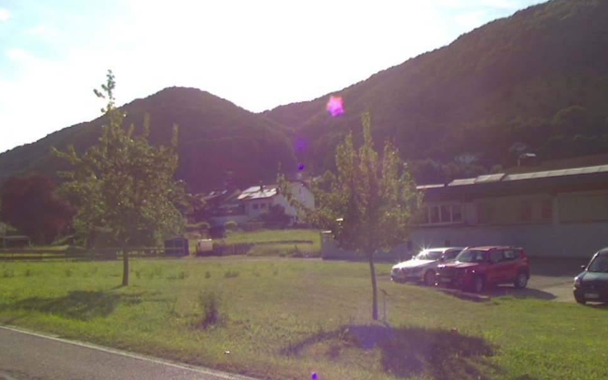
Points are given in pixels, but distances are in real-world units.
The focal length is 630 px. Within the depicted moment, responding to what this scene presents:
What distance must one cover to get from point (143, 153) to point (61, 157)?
105 inches

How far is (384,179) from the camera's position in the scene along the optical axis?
560 inches

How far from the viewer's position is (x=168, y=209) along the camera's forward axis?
73.6ft

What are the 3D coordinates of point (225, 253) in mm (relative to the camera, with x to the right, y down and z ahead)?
(-7507, 5888, 60163)

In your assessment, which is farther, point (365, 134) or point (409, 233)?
point (365, 134)

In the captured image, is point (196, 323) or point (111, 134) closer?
point (196, 323)

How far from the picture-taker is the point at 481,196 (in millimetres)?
41851

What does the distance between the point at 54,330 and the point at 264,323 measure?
3876 mm

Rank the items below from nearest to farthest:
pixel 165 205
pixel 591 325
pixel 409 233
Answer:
pixel 409 233, pixel 591 325, pixel 165 205

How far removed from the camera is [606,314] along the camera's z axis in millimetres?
17614

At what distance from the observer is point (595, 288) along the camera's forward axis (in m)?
19.6

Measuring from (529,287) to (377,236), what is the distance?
14.1 meters

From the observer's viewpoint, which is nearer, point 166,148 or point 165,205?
point 166,148

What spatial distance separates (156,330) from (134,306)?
12.5ft

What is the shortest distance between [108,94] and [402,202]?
1259cm

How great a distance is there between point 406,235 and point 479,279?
38.0 ft

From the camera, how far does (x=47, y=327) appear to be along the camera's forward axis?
975cm

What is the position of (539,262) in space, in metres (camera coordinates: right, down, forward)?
(13.25, 4.00, 35.49)

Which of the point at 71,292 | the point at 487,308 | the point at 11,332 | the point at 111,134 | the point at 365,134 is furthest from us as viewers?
the point at 111,134

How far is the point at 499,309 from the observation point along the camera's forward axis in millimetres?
19527

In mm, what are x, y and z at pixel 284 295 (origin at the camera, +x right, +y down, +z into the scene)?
(-591, 3126, 19026)

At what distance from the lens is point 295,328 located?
1117 cm

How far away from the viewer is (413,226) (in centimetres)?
1334
